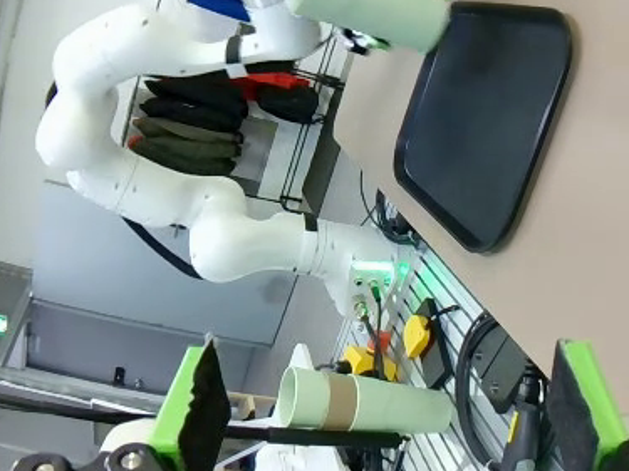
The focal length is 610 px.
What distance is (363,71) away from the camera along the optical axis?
1.143 meters

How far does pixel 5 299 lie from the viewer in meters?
4.498

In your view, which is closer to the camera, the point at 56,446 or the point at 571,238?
the point at 571,238

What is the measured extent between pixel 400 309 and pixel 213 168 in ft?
10.870

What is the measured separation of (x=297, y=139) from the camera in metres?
4.647

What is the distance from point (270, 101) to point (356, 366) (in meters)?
3.317

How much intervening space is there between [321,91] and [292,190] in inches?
32.12

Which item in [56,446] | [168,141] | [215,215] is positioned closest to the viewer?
[215,215]

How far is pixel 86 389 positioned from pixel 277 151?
2.577 meters

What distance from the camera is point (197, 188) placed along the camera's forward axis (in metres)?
1.089

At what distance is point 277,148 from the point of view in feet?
15.263

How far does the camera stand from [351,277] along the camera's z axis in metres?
1.122

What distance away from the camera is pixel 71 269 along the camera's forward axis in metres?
4.472

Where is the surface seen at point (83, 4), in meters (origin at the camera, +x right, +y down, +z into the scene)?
(-1.758, -1.686, 4.089)

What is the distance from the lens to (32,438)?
10.597ft

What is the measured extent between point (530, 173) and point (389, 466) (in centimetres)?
63.7

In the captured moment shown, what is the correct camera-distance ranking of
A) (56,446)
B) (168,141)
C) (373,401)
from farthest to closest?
1. (168,141)
2. (56,446)
3. (373,401)

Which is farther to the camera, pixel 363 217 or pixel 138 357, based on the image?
pixel 138 357

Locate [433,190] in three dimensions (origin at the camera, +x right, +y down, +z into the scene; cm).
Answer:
(14.8, -5.6, 74.7)

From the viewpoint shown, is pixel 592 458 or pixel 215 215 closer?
pixel 592 458

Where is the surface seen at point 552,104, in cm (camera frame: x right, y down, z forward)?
(22.1, -12.1, 52.6)

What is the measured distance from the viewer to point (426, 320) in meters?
0.959

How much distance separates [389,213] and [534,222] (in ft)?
2.021
